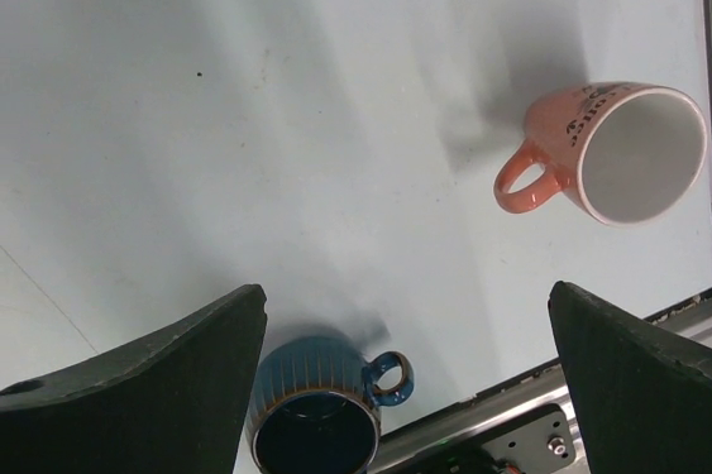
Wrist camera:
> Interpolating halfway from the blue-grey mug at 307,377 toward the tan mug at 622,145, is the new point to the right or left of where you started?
right
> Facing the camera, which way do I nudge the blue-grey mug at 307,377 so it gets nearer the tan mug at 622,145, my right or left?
left
